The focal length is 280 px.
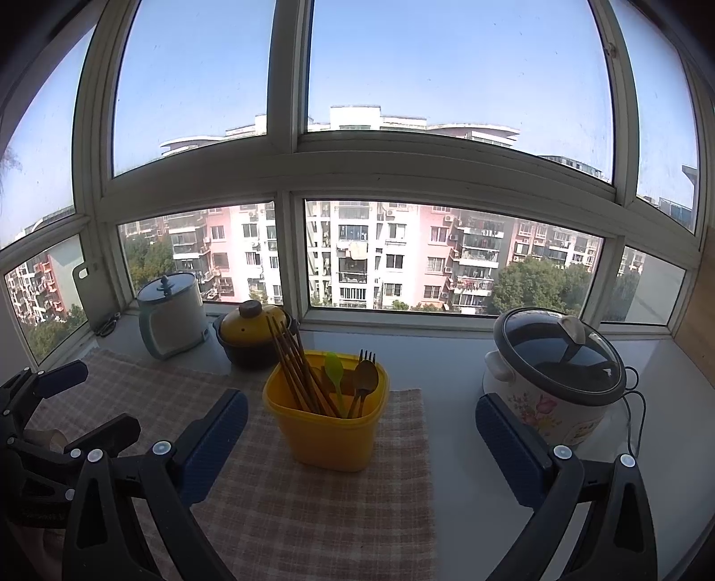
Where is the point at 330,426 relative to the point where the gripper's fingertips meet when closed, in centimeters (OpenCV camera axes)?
(-3.2, 8.4, 14.2)

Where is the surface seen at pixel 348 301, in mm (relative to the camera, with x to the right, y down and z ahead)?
(-29, -25, 713)

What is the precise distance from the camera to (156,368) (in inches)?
19.87

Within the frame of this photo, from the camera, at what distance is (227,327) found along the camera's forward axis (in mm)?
514

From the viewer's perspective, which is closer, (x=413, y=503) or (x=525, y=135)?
(x=413, y=503)

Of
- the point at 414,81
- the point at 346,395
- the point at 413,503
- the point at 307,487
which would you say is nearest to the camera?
the point at 413,503

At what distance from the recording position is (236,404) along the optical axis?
0.099 m

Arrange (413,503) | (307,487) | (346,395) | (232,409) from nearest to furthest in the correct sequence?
(232,409) → (413,503) → (307,487) → (346,395)

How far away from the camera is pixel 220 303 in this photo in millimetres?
741

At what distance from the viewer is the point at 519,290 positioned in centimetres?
66.0

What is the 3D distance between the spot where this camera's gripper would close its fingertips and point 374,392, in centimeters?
23.4

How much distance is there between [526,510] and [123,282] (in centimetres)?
122.7

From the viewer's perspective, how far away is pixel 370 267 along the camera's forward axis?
0.663 meters

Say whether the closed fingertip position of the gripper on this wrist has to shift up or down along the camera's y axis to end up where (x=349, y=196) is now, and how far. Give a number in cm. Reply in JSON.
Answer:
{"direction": "up", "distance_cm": 28.5}

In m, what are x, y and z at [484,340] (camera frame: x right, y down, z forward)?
(0.318, 0.074, 0.652)

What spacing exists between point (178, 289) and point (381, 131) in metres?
0.577

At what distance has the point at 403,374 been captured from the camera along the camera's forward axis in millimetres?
544

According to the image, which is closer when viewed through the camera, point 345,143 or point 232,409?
point 232,409

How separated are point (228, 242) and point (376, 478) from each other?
0.640m

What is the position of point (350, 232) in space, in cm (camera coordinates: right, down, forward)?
(-2.2, -18.3, 62.3)

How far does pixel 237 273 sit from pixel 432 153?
0.570m

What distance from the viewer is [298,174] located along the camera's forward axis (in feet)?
1.644

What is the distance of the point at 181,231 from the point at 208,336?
313 millimetres

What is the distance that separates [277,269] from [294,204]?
0.187 m

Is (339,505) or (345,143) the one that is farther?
(345,143)

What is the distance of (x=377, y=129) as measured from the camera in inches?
19.91

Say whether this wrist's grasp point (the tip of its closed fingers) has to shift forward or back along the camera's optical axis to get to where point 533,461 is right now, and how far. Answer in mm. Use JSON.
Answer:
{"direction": "back", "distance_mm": 65}
